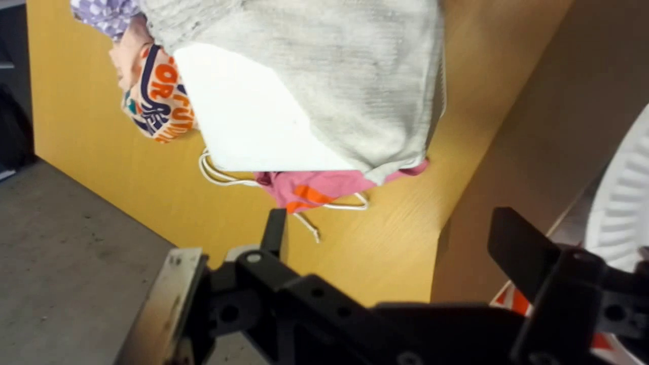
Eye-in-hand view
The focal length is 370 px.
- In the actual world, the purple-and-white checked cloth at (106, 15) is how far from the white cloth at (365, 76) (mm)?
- Around 414 mm
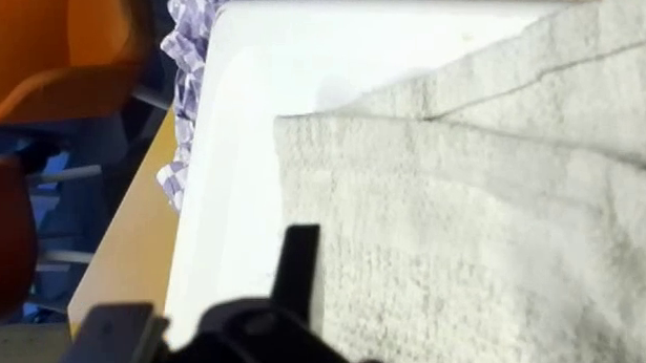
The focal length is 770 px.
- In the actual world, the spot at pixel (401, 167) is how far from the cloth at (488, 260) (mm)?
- Around 47 mm
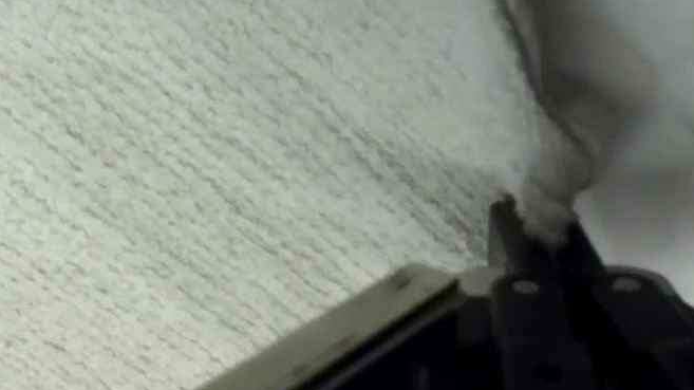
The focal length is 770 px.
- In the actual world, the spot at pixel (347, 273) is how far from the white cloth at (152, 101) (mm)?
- Around 61 mm
